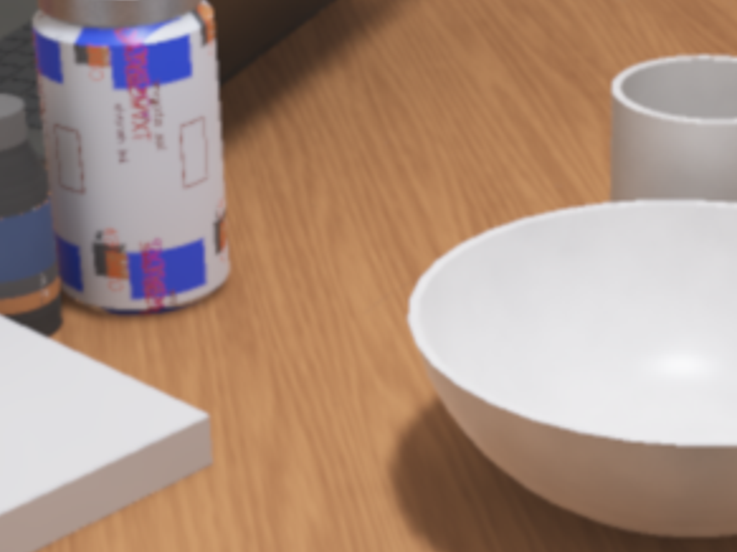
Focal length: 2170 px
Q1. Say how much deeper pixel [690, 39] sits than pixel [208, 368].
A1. 34.7 cm.

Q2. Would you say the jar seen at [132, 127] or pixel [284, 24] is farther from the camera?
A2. Pixel [284, 24].

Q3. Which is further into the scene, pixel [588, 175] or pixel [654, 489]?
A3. Pixel [588, 175].

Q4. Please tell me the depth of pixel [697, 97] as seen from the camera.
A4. 89.9 cm.

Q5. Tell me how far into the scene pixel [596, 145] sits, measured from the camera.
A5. 105.2 cm.

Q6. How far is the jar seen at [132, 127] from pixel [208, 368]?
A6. 9.8 cm.

